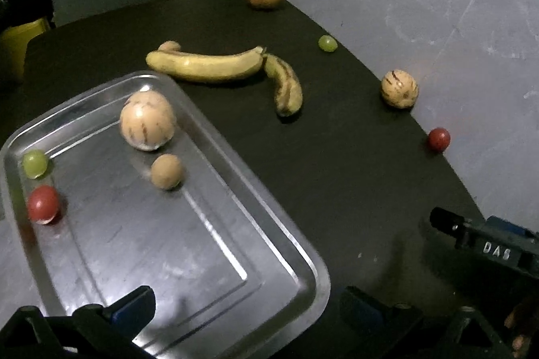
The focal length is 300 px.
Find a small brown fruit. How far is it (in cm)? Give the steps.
Position in the image: (167, 171)
Endpoints: (154, 185), (179, 159)
Apparent size = √((179 − 154)² + (185 − 159)²) = 36 px
Physical size ≈ 2.9 cm
Depth = focal length × physical size ÷ apparent size = 300 × 2.9 ÷ 36 = 24.2 cm
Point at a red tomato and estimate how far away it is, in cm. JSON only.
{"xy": [43, 204], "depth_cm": 20.0}
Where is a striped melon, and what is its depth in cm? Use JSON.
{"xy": [147, 120], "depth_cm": 22.8}
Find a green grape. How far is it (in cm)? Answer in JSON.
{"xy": [35, 163], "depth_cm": 22.0}
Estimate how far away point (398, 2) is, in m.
0.287
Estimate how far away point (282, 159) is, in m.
0.281
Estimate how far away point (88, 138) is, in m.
0.260
